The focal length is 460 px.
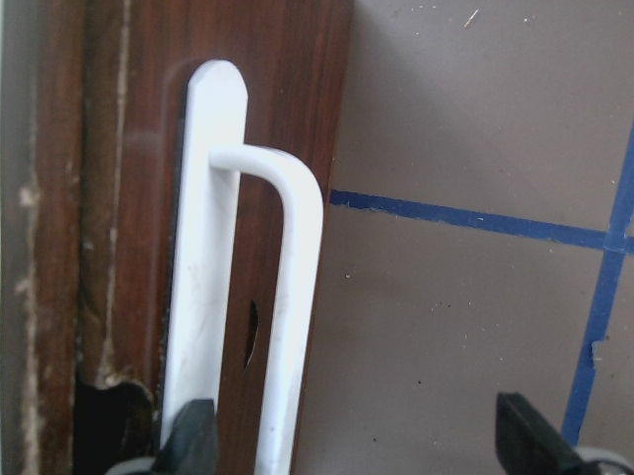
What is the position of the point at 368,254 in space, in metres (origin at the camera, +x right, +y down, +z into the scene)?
(0.032, 0.010, 0.283)

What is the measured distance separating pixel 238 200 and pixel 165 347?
5.4cm

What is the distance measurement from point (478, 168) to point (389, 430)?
171 millimetres

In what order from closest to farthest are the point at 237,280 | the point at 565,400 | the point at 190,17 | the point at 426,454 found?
the point at 190,17
the point at 237,280
the point at 565,400
the point at 426,454

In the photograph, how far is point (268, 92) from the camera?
16.5 cm

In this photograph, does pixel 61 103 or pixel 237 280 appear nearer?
pixel 61 103

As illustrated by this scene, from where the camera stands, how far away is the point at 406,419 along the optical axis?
0.288 meters

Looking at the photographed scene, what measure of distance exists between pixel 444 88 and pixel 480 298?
12.1 centimetres

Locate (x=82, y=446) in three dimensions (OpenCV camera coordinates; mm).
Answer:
(-59, 53, 115)

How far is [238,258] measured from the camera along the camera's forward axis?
0.539 ft

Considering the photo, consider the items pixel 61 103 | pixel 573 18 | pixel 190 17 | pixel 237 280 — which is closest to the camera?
pixel 61 103

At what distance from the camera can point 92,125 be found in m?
0.097

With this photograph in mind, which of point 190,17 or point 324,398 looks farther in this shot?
point 324,398

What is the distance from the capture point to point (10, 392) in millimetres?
95

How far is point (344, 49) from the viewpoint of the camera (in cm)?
26.0

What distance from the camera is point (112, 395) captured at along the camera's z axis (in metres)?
0.122

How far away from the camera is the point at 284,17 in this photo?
167 mm

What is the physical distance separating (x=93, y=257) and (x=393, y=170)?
0.651 ft

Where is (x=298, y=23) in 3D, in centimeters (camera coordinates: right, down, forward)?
(-0.7, -8.5, 18.2)

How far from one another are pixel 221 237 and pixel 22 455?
70 mm

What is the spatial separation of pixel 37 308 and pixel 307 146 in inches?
5.90

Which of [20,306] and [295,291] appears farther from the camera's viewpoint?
[295,291]

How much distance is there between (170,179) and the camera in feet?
0.382
